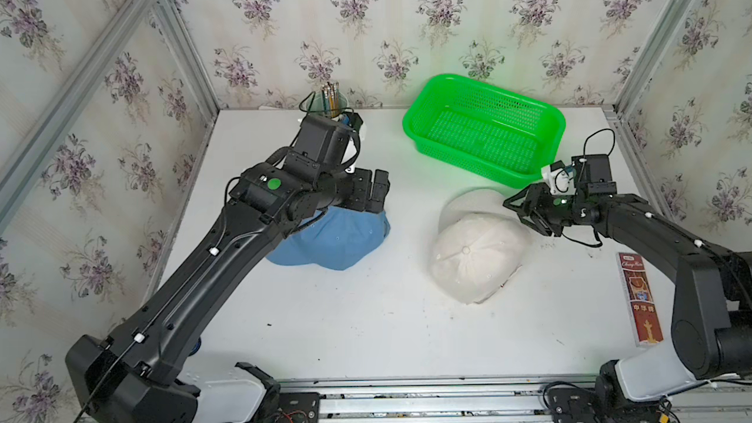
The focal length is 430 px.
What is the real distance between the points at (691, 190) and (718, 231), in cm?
12.2
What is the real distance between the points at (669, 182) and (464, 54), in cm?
61.7
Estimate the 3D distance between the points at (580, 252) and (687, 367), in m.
0.477
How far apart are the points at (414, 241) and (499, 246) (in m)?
0.215
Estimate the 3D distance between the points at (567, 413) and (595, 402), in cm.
5.2
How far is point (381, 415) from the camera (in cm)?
75.6
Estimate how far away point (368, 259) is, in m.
0.928
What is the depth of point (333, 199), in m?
0.603
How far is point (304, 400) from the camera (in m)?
0.752
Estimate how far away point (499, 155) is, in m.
1.119
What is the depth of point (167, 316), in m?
0.407
